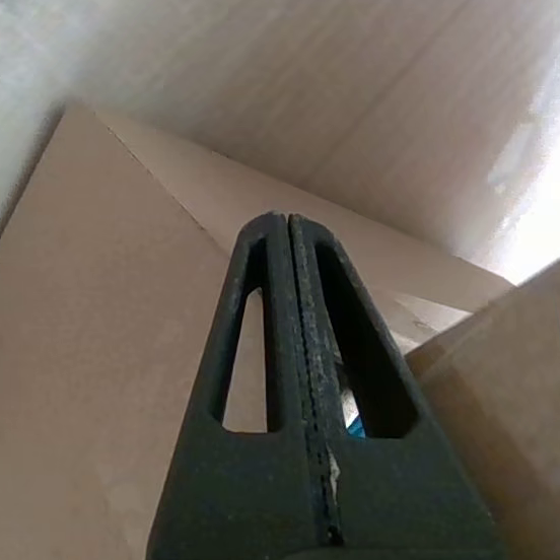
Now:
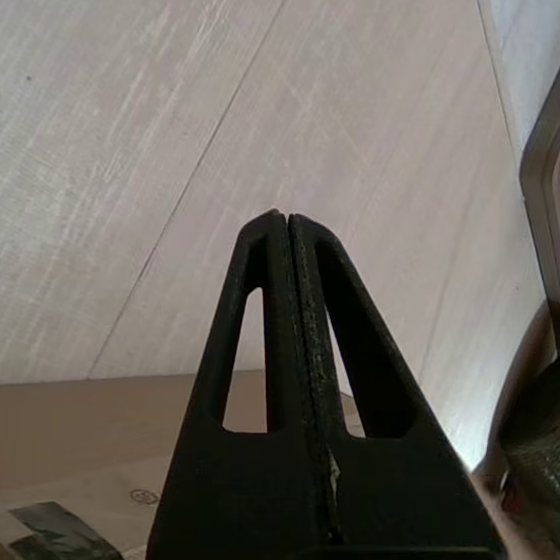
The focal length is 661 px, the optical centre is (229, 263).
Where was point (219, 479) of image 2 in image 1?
on the gripper
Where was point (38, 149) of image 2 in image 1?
out of view
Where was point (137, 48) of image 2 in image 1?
out of view
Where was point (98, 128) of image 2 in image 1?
out of view
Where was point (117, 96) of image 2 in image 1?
out of view
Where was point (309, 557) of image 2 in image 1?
on the gripper
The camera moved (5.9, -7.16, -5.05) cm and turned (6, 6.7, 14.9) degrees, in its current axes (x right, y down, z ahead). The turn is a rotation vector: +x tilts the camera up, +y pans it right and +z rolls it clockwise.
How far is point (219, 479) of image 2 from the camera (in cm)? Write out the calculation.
Same point in image 1: it moves with the camera, so can't triangulate
Estimated depth ≈ 7.9 cm
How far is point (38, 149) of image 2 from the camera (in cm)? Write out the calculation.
Same point in image 1: out of view, so can't triangulate
Estimated depth ≈ 26.1 cm
